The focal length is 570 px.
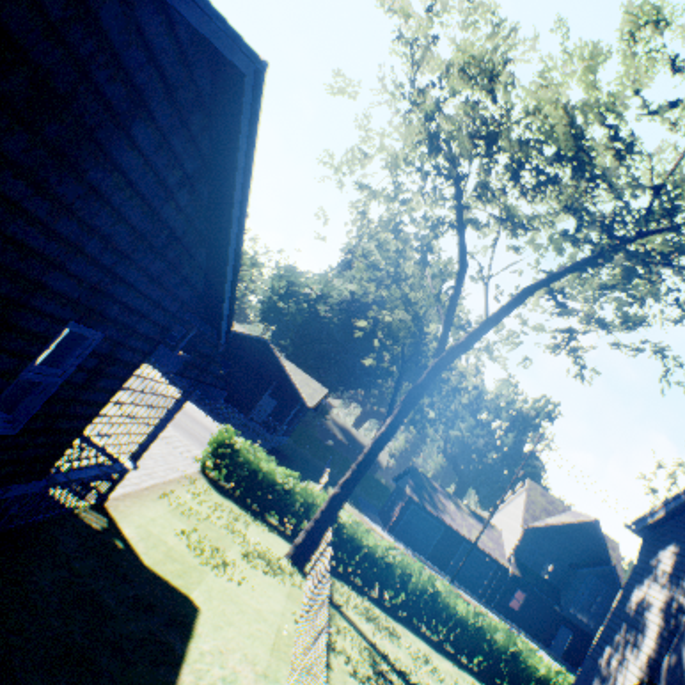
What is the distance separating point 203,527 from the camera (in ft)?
57.2

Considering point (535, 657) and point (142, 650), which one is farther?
point (535, 657)

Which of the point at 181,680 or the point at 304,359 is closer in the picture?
the point at 181,680

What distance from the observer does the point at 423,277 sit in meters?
22.0

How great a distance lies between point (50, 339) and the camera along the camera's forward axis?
7163mm

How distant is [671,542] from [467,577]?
38246 millimetres

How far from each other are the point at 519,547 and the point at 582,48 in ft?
141

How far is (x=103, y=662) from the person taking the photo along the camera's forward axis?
8853 mm

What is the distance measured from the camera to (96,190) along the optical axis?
232 inches

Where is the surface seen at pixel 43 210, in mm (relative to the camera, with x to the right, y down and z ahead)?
(-2612, -1213, 5471)

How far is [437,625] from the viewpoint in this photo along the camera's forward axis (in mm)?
23041

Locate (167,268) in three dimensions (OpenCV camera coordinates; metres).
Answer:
(-2.40, -1.09, 8.47)

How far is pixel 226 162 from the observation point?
7073 millimetres

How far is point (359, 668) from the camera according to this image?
15.0 metres

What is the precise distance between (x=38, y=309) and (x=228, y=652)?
787 cm

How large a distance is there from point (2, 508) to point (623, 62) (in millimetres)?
18360

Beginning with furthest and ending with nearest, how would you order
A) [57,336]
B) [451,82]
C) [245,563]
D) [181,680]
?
[451,82], [245,563], [181,680], [57,336]

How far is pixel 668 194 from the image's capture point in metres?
16.2

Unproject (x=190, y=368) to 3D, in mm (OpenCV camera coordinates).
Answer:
(-2642, 407, 10880)

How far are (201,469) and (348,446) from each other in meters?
58.3

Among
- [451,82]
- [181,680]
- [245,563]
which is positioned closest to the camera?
[181,680]

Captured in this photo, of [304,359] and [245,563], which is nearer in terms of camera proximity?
[245,563]

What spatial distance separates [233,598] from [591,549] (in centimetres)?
4462
